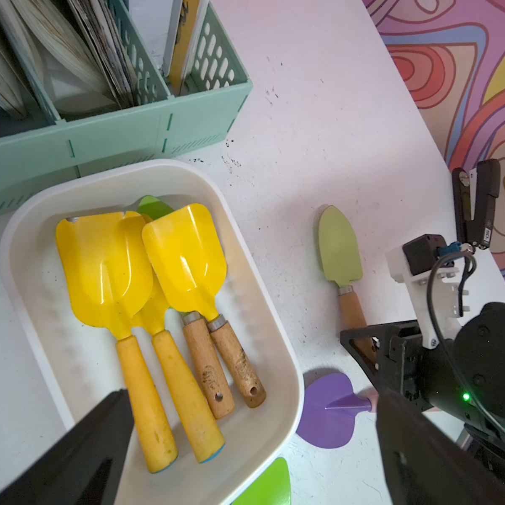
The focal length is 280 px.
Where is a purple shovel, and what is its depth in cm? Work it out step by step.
Position in the image: (333, 405)
Edges: (312, 444), (351, 383)
Size in the image = √((351 - 312)² + (444 - 383)²) = 72 px
Physical size ≈ 7.9 cm
Depth = focal length · physical size / size in the image = 280 · 7.9 / 72 = 30.7 cm
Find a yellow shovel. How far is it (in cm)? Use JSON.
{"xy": [105, 264], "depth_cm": 23.0}
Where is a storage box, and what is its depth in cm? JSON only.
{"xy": [75, 349], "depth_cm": 23.6}
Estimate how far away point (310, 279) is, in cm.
35.2
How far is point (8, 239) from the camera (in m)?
0.182
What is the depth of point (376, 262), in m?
0.404
